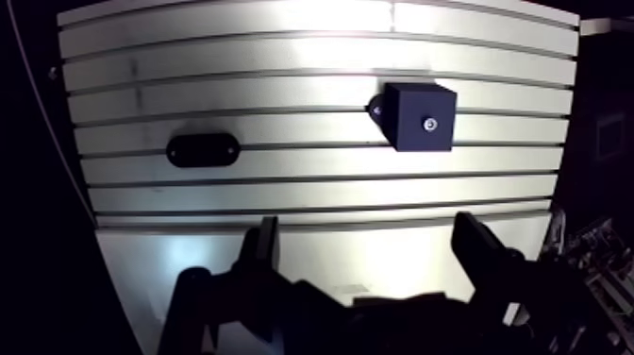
Is it the black oval holder at [202, 149] or the dark blue cube block at [421, 114] that's closer to the camera? Answer in a sentence.
Answer: In the comparison between the black oval holder at [202, 149] and the dark blue cube block at [421, 114], the closer to the camera is the dark blue cube block.
Width of the black oval holder at [202, 149] please. Answer in cm. No need to be exact. Answer in a sentence.
Answer: Measured across, the black oval holder at [202, 149] comes to 4 centimeters.
